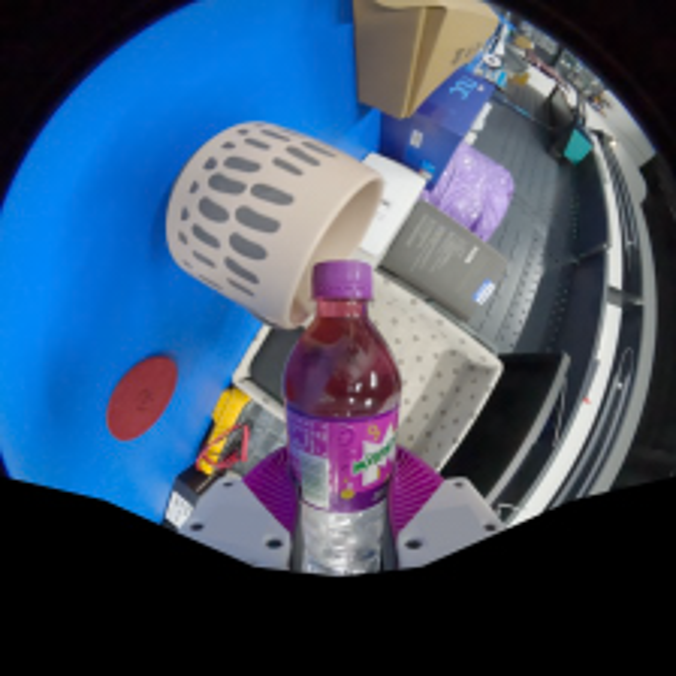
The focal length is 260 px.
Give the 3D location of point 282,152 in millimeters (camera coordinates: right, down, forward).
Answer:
(-23, -73, 84)

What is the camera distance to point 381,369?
10.3 cm

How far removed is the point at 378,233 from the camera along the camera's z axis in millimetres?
311

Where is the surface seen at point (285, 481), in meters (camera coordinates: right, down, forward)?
(-0.024, 0.065, 0.105)

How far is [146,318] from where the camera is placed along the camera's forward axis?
5.42 inches

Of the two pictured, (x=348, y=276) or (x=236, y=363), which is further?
(x=236, y=363)

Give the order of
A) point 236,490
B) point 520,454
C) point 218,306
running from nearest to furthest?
point 236,490, point 218,306, point 520,454

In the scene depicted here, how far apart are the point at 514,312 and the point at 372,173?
710 mm

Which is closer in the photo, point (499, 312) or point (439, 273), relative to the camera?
point (439, 273)

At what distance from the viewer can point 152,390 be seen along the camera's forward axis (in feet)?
0.57

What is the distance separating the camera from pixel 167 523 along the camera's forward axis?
1.060 feet

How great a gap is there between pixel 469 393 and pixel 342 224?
1.165 ft

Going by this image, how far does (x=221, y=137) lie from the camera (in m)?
0.08

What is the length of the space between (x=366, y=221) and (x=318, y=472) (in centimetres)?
14.0

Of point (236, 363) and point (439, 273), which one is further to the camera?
point (439, 273)

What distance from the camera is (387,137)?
0.934ft

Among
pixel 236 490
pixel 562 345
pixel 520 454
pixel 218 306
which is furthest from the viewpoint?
pixel 562 345

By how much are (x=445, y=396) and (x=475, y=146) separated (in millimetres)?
865

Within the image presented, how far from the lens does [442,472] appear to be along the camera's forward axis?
0.50 metres

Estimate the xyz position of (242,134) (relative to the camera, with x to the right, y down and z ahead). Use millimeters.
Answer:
(-43, -91, 86)

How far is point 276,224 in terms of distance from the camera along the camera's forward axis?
85mm

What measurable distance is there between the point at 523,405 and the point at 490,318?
316 mm

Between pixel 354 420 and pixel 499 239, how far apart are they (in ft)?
2.54
